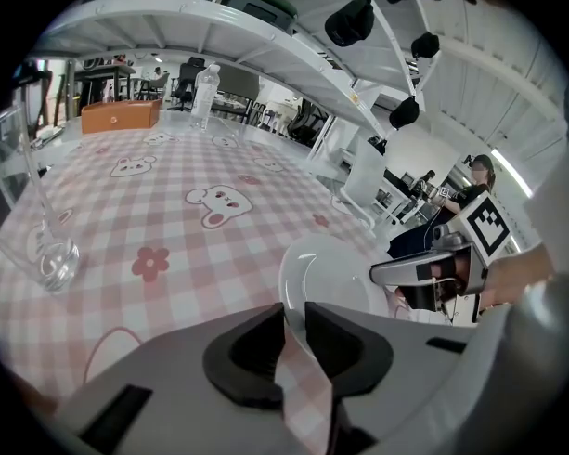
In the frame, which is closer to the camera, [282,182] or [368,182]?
[282,182]

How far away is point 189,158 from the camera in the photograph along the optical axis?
237 mm

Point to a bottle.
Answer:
[204, 85]

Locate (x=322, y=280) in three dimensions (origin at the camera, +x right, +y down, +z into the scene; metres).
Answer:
(0.039, 0.056, 0.136)

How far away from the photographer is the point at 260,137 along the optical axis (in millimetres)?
655

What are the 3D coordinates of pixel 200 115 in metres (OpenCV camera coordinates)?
(-0.279, -0.370, 0.357)

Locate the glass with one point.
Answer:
(50,261)

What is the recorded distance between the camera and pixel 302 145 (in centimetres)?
117.6

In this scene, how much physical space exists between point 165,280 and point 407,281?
24.1cm

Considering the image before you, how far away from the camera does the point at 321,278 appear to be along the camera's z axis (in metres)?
0.137

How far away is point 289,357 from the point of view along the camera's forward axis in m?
0.086

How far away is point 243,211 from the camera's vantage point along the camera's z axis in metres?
0.187

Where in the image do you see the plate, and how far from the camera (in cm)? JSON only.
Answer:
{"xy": [337, 274], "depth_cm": 14.7}

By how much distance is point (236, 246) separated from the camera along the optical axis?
0.144 meters

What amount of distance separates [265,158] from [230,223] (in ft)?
0.959

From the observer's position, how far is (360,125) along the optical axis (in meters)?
0.846

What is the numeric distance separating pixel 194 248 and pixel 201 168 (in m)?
0.175

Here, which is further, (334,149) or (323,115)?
(323,115)

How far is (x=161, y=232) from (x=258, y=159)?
31.0 cm

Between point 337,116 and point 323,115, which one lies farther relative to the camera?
point 323,115
